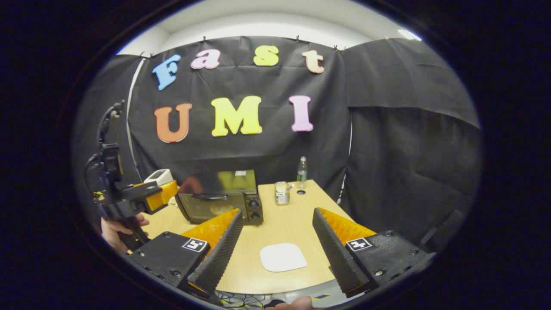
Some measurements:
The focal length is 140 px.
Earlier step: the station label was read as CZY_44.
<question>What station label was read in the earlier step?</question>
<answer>The station label was read as CZY_44.</answer>
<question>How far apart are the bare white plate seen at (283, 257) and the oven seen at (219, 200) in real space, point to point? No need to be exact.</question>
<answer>33 cm</answer>
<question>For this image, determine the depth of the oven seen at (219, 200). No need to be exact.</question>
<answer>46 cm</answer>
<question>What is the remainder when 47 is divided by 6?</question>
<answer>It is 5.</answer>
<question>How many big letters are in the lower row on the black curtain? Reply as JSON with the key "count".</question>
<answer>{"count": 3}</answer>
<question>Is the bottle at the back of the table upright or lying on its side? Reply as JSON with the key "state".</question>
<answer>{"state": "upright"}</answer>
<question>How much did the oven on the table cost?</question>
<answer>I can't tell the oven's price from the photo.</answer>
